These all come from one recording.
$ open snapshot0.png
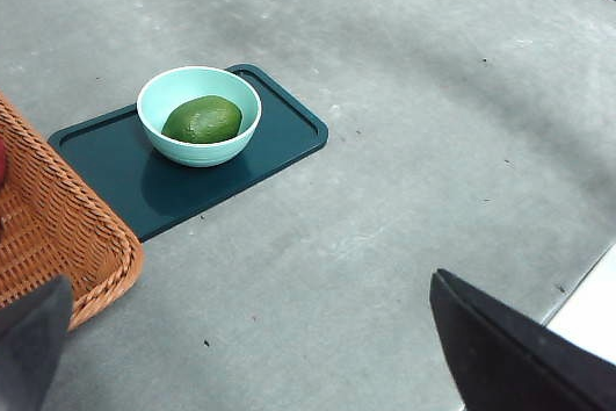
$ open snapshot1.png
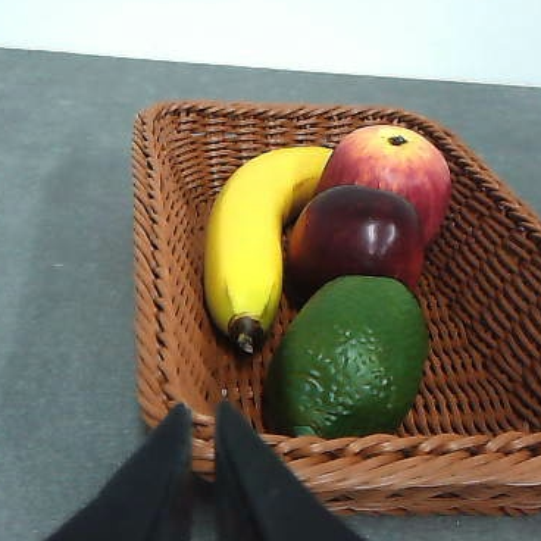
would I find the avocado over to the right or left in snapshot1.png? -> right
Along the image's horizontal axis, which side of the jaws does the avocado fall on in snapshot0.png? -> left
